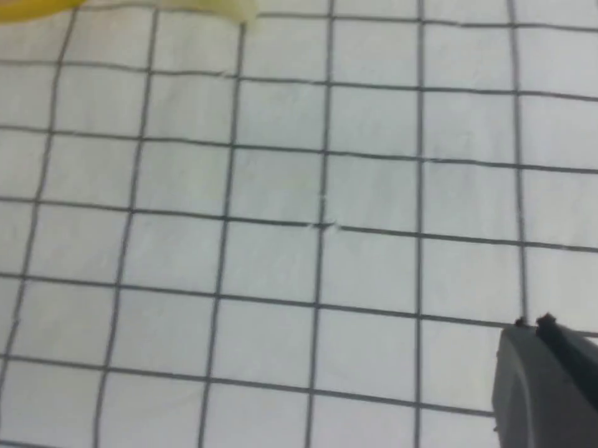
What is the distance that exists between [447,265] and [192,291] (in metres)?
0.128

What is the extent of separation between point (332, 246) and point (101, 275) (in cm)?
11.9

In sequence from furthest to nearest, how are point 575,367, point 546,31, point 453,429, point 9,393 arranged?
point 546,31, point 9,393, point 453,429, point 575,367

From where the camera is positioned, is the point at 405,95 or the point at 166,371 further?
the point at 405,95

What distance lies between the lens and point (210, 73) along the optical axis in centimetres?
32.0

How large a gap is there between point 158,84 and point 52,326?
0.141 meters

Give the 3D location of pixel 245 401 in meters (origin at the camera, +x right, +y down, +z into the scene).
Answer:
(-0.025, 0.085, 0.269)

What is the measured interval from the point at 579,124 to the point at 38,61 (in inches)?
11.82

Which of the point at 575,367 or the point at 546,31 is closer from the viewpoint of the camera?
the point at 575,367

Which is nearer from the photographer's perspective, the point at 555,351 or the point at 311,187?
the point at 555,351

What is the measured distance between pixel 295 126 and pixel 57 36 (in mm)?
151

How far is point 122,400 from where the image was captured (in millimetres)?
274

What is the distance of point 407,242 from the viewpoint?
0.283 m

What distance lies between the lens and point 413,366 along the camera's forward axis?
267mm

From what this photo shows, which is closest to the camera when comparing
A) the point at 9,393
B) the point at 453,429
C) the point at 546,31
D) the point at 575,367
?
the point at 575,367

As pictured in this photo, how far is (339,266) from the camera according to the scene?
0.283 metres

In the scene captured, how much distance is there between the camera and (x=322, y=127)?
305mm

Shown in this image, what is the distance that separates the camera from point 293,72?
0.316 metres

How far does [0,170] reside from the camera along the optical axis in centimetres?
31.3

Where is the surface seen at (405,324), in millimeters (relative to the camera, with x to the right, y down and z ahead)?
(52, 49, 272)

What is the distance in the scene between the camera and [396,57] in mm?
314

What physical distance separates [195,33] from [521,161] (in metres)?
0.194

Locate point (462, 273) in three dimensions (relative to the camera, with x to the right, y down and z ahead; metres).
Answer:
(0.081, 0.024, 0.277)
